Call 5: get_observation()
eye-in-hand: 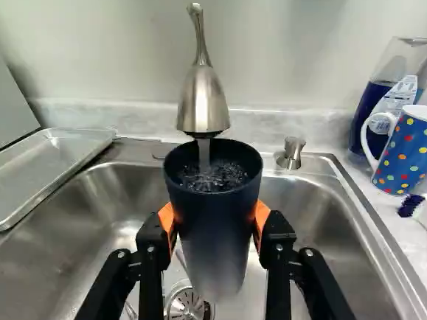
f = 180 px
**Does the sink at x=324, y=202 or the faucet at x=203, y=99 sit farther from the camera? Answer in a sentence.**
The sink is more distant.

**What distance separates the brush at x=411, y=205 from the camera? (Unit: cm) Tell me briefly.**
26.6 cm from the camera.

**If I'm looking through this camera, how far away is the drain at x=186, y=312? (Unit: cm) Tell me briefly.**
Approximately 34.3 cm.

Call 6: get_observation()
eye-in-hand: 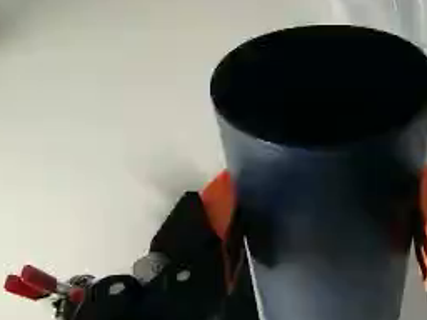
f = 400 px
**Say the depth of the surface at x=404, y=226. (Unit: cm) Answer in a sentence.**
The surface at x=404, y=226 sits about 12.1 cm away.

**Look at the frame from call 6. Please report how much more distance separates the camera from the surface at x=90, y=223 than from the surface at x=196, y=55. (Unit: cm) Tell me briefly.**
Something like 22.8 cm.

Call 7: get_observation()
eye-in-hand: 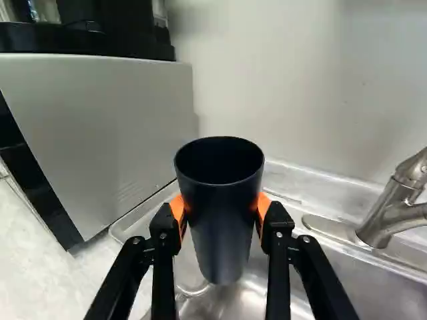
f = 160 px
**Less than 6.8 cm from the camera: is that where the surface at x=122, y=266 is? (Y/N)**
N

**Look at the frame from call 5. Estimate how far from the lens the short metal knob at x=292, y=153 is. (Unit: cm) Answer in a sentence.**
The short metal knob at x=292, y=153 sits about 37.7 cm away.

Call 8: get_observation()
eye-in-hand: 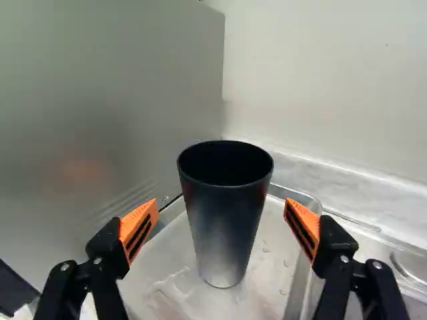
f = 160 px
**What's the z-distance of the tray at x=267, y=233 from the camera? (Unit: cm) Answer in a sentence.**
I'd say 27.4 cm.

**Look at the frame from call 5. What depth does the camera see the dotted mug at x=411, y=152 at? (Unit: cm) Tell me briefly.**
About 27.3 cm from the camera.

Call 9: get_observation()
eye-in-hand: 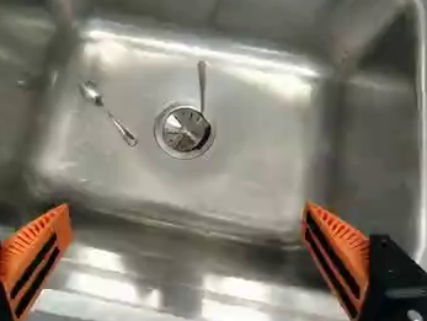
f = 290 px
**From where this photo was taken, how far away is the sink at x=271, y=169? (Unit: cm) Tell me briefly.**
Roughly 41.5 cm from the viewpoint.

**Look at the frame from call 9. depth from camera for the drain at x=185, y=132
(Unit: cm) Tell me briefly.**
Roughly 41.2 cm from the viewpoint.

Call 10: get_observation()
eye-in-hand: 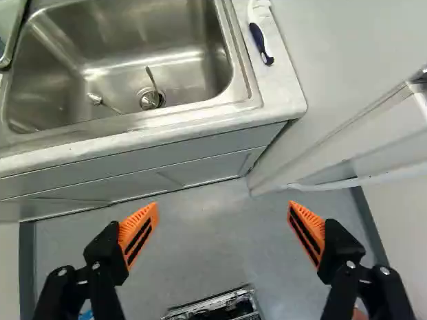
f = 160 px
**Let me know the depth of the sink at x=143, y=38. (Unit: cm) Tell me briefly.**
Somewhere near 60.7 cm.

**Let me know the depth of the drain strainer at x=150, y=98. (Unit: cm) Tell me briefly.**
Estimated at 62.9 cm.

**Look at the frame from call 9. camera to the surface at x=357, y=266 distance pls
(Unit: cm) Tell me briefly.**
Close to 13.4 cm.

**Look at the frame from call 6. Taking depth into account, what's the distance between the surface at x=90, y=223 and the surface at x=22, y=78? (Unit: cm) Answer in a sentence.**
I get 29.6 cm.

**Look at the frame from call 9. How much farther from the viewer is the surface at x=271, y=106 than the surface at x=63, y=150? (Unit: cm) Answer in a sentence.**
The surface at x=271, y=106 is farther by 7.0 cm.

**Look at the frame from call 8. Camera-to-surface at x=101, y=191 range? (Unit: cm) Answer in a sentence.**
The depth is 18.1 cm.

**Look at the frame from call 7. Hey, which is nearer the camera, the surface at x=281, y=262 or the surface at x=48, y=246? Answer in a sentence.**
That's the surface at x=281, y=262.

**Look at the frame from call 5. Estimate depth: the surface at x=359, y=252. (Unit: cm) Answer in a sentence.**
I'd say 24.3 cm.

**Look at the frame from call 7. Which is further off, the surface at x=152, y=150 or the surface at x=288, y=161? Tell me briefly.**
The surface at x=288, y=161.

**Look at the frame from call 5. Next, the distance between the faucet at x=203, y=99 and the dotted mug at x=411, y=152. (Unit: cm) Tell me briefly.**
Looks like 34.8 cm.

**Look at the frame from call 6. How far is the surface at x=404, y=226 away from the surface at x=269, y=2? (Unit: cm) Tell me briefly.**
Roughly 41.4 cm in a straight line.

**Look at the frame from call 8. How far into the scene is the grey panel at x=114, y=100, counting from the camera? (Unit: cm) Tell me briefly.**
16.3 cm.

